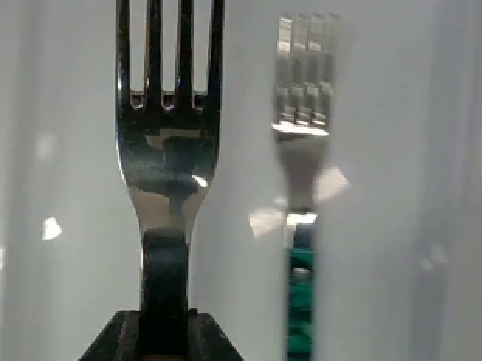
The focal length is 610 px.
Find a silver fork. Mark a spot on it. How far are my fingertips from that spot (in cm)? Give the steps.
Where the fingertips would meet: pixel (162, 326), depth ≈ 14.9 cm
Silver fork: pixel (307, 37), depth ≈ 27.8 cm
Forward = object depth - fingertip depth = 27.8 - 14.9 = 12.9 cm
Right of the fingertips ≈ 6.6 cm
Down from the fingertips ≈ -11.3 cm
Total distance = √(forward² + right² + down²) = √(12.9² + 6.6² + (-11.3)²) = 18.4 cm
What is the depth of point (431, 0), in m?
0.268
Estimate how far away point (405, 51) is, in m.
0.270
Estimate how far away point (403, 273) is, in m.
0.275
